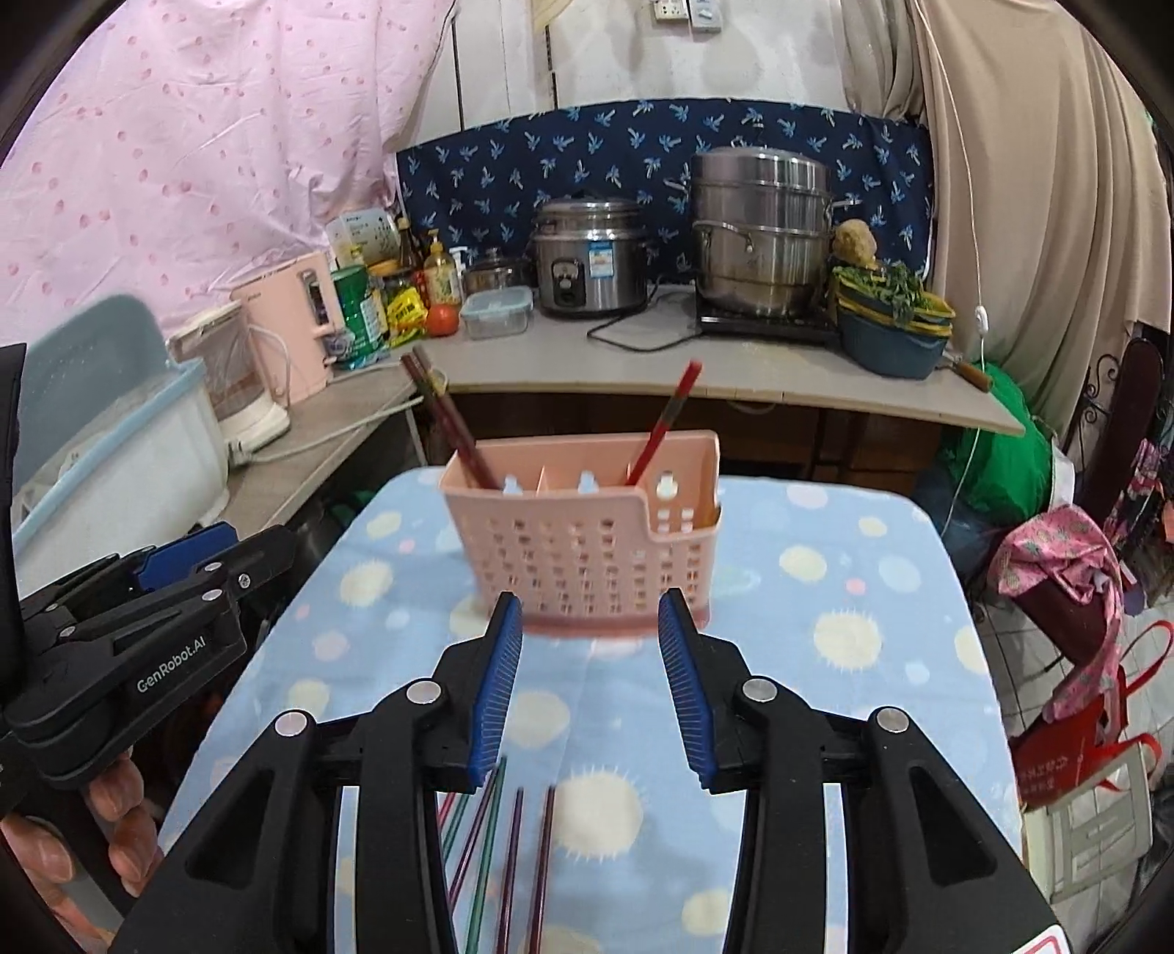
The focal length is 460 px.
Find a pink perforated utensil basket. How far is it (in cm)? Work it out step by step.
Position in the image: (588, 564)
Opposite edges: (462, 540), (717, 530)
Apparent span = √((717 − 462)² + (540 − 530)²) = 255 px
Actual span ≈ 17.6 cm
Depth = focal length × actual span / apparent span = 460 × 17.6 / 255 = 31.7 cm
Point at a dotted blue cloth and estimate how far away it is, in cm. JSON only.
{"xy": [837, 594], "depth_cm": 35.7}
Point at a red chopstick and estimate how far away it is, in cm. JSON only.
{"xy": [690, 376], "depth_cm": 24.1}
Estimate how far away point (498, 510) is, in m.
0.286
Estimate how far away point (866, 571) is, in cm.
37.4
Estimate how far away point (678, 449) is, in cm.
31.9
